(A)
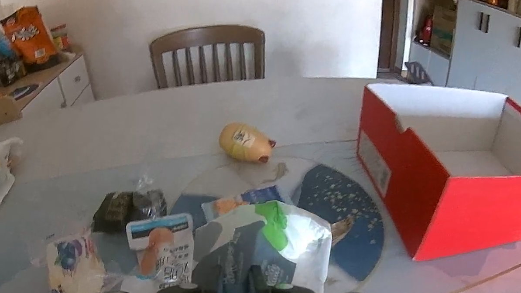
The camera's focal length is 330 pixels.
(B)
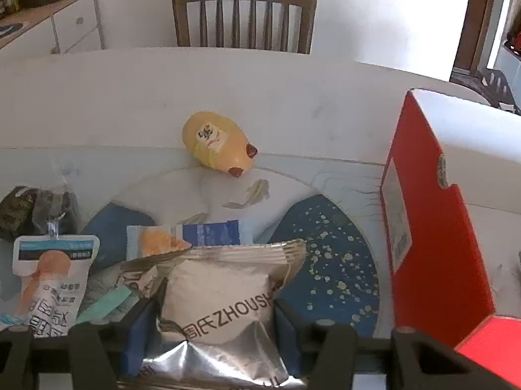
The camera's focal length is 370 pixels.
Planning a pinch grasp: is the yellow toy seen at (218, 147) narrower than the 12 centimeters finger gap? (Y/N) Y.
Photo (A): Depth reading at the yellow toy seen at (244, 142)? About 41.7 centimeters.
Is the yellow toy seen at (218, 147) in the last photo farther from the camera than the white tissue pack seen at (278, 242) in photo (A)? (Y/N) Y.
